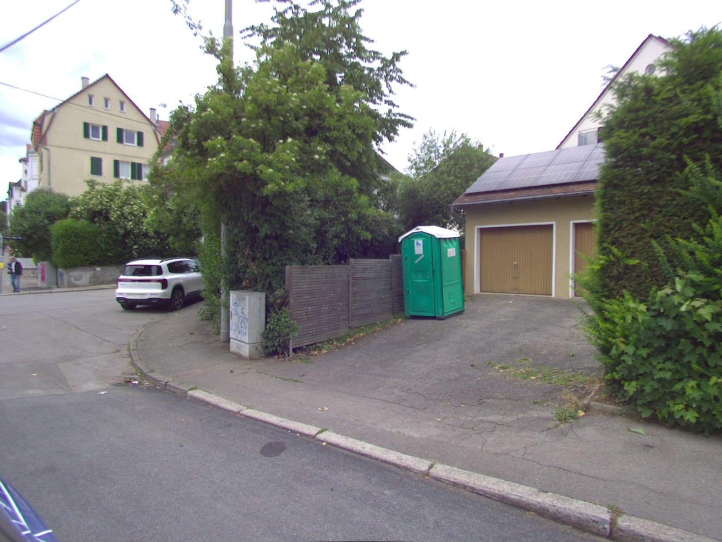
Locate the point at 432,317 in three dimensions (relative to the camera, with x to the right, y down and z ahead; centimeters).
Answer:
(173, 110, 1091)

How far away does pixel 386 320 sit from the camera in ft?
34.4

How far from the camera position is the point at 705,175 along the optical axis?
153 inches

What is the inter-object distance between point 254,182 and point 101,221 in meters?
23.2

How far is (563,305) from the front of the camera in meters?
11.7

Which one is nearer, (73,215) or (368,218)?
(368,218)

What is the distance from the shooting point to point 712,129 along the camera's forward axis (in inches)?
154

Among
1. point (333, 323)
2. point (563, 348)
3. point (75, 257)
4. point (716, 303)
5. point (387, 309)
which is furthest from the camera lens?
point (75, 257)

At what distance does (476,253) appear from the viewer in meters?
15.0

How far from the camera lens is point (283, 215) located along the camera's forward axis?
25.1 ft

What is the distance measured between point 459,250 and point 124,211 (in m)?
21.9

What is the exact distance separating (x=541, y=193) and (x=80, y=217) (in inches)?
992

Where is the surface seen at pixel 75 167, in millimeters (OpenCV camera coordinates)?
(-26236, -9216, 41426)

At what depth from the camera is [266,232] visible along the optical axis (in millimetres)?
7292

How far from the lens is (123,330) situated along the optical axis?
1139 cm

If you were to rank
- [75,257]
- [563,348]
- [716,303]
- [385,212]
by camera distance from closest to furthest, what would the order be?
1. [716,303]
2. [563,348]
3. [385,212]
4. [75,257]

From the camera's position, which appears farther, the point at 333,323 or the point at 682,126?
the point at 333,323

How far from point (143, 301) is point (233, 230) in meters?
7.67

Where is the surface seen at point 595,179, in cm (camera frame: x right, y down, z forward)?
(660, -249, 1260)

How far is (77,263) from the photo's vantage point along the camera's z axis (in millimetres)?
24943

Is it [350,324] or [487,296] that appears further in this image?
[487,296]

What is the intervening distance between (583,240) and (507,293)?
2.68m

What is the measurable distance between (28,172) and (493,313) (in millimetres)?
55480
